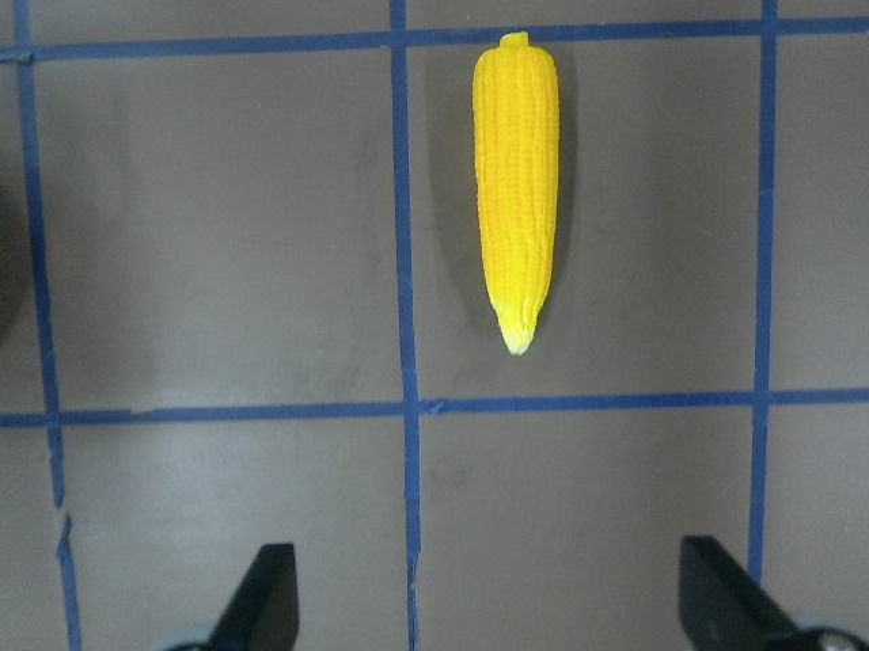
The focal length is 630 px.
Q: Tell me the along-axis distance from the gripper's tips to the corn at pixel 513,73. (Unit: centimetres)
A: 22.0
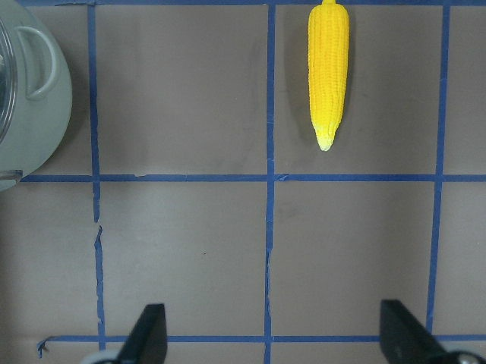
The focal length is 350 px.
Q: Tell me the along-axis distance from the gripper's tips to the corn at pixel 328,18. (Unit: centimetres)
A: 29.6
